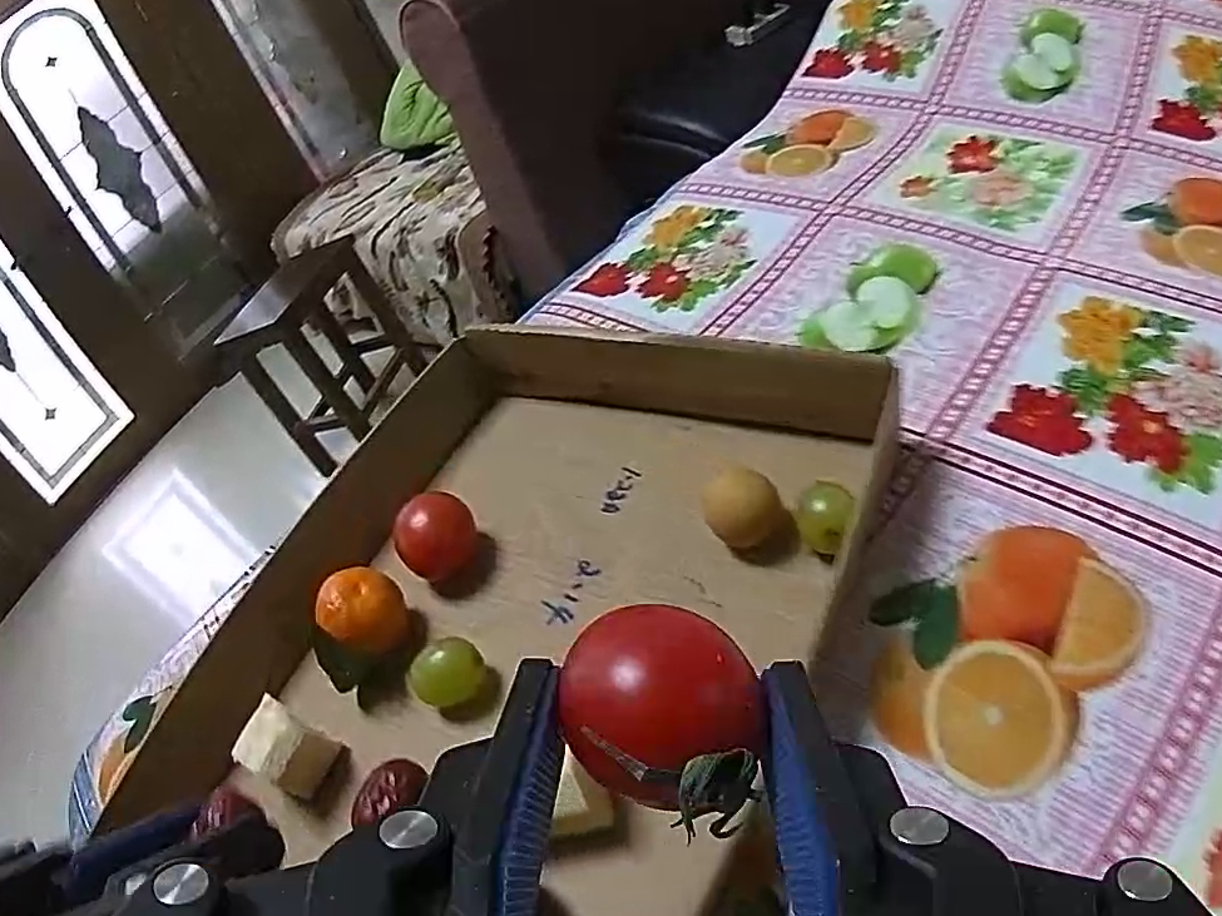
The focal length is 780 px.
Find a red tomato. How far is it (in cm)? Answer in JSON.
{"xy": [652, 682], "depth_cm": 10.6}
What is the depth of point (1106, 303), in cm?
27.6
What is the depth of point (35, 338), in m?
2.158
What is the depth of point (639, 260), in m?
0.418
